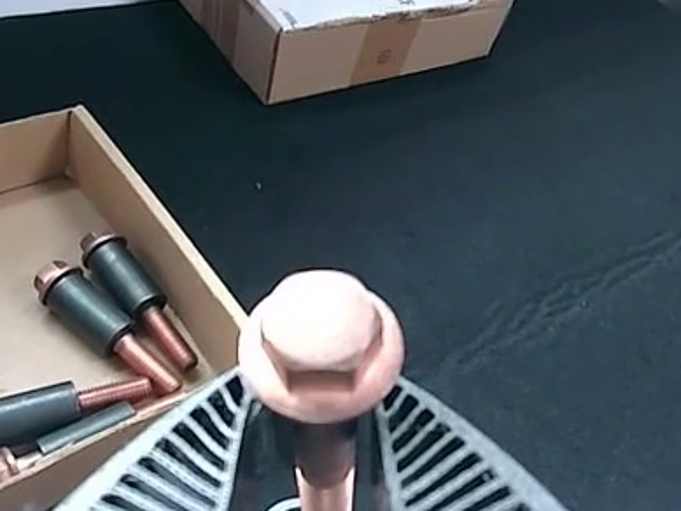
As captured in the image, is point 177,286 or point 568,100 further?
point 568,100

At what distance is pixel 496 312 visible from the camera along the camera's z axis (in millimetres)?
458

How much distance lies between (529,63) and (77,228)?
1.333ft

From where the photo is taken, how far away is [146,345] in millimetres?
388

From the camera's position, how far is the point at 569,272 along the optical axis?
0.498 metres

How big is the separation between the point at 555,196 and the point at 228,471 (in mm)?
480

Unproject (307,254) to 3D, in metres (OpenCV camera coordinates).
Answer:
(-0.019, 0.000, 0.453)

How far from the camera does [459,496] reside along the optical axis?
95mm

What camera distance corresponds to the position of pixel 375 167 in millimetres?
521

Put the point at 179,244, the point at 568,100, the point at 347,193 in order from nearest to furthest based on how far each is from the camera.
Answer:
the point at 179,244 < the point at 347,193 < the point at 568,100

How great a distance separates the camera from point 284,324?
0.105 meters

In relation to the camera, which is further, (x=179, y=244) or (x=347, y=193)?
(x=347, y=193)

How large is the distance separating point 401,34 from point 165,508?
1.681 ft

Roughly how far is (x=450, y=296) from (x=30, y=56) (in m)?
0.301

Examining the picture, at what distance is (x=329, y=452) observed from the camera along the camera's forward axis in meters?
0.124

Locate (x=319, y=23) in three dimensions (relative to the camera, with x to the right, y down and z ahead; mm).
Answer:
(-13, -149, 513)

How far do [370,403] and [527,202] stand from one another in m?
0.449

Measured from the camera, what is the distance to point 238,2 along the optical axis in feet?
1.722

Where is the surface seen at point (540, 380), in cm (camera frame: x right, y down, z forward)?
(10.9, 6.9, 43.1)

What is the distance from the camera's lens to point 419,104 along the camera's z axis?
58.2 cm

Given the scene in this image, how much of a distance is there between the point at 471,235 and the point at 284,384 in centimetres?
40.4

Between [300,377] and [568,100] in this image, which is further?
[568,100]

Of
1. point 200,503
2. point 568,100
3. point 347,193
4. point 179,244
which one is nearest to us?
point 200,503
